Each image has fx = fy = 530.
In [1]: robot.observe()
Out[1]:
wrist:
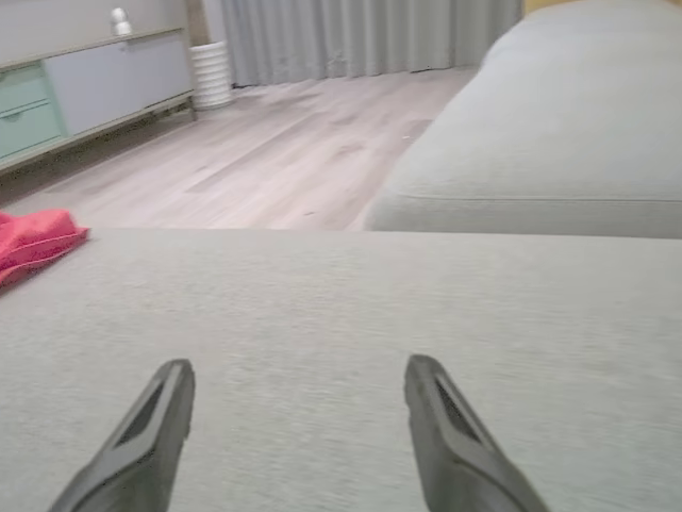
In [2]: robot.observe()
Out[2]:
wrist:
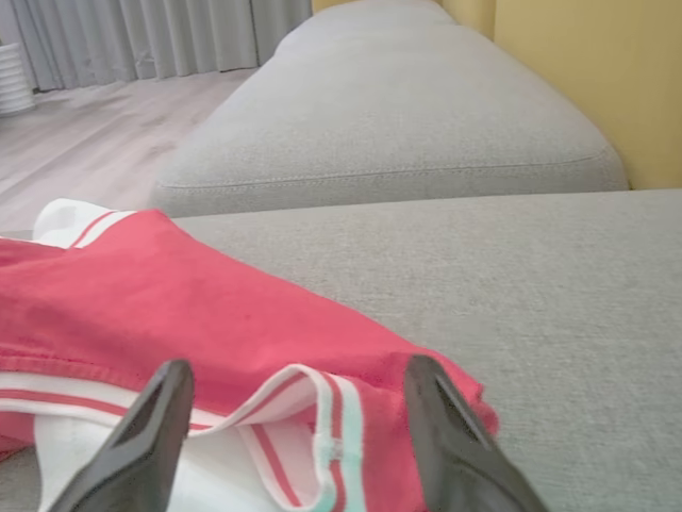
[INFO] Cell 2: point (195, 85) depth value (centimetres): 329.4
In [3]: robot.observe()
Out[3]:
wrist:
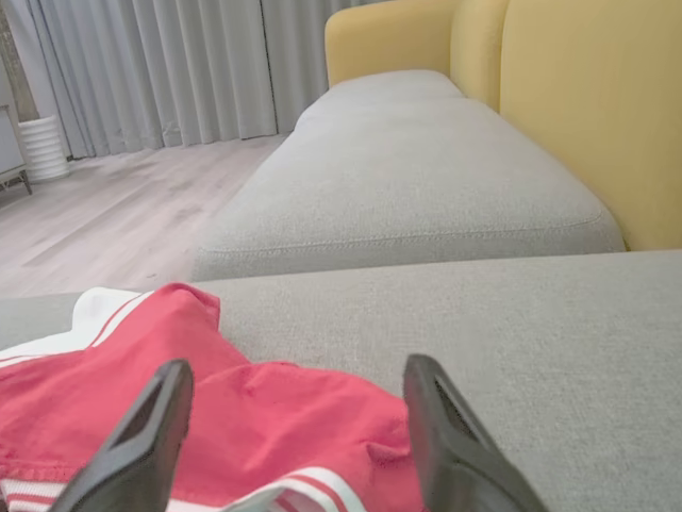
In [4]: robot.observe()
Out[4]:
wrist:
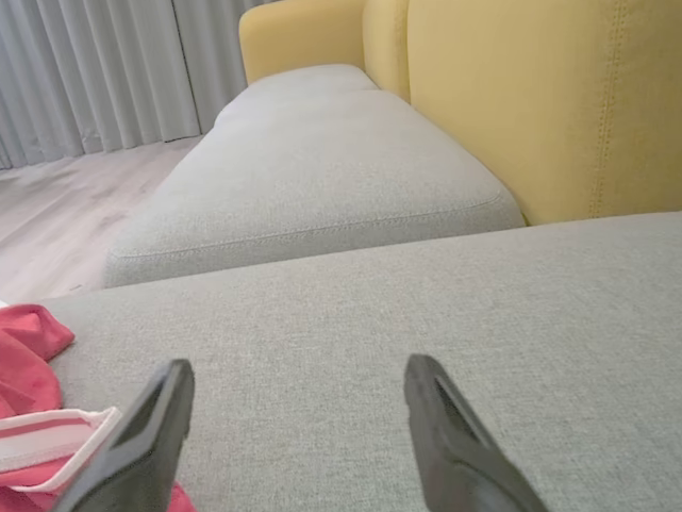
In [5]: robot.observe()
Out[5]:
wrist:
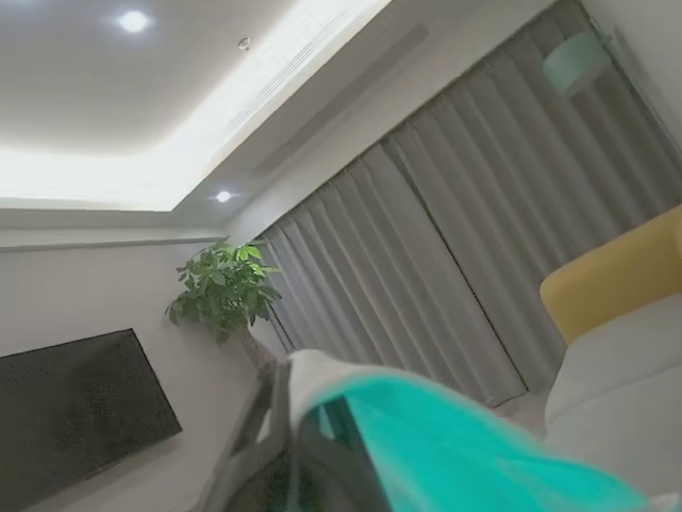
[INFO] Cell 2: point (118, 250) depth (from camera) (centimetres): 22.4
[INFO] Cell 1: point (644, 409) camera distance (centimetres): 21.2
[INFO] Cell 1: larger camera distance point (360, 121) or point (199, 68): point (199, 68)
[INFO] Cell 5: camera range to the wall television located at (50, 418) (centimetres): 243.2
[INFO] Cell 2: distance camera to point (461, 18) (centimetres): 185.8
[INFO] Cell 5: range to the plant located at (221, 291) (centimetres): 371.5
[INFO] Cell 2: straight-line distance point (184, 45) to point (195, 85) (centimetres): 56.3
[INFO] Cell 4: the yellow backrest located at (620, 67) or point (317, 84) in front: yellow backrest located at (620, 67)
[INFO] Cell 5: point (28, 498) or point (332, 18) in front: point (28, 498)
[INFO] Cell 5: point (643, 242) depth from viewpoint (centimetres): 255.1
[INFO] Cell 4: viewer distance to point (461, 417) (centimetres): 8.9
